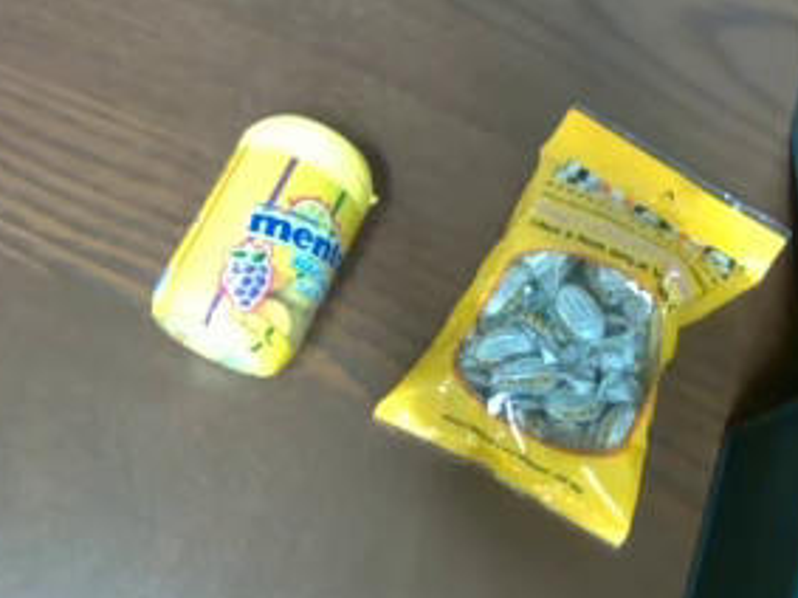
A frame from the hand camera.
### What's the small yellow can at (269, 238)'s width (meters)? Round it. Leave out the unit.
0.05

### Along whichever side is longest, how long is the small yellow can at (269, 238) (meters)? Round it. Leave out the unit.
0.10

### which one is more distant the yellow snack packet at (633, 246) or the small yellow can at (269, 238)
yellow snack packet

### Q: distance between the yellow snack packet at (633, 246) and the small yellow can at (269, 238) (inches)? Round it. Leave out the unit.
6

